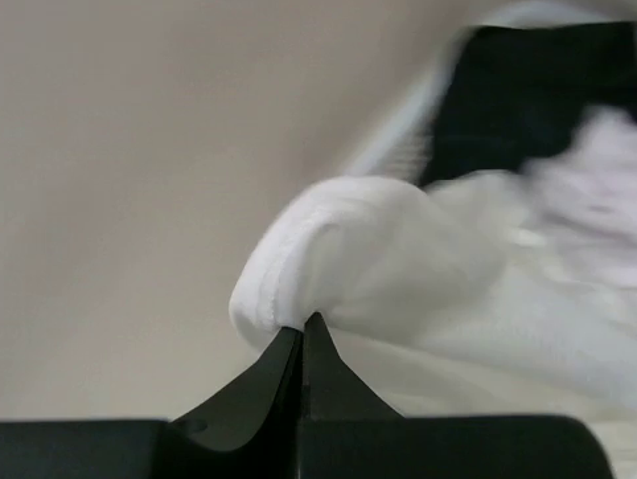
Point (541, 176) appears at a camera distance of 36.4 cm.
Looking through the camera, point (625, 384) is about 31.5 cm away.
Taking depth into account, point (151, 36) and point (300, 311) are 26.2 cm apart.
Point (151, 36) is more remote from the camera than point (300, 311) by 18.8 cm.
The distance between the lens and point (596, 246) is 34.0 cm.
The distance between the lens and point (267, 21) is 36.3 cm.
